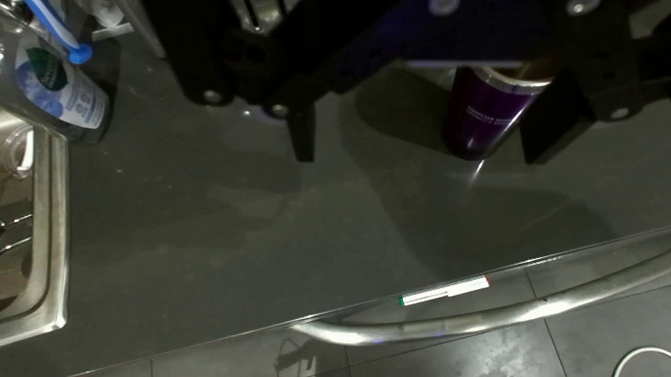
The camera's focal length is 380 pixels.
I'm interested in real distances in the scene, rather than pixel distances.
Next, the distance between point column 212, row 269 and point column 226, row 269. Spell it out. one centimetre
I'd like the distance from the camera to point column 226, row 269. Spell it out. thirty centimetres
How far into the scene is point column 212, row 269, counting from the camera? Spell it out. thirty-one centimetres
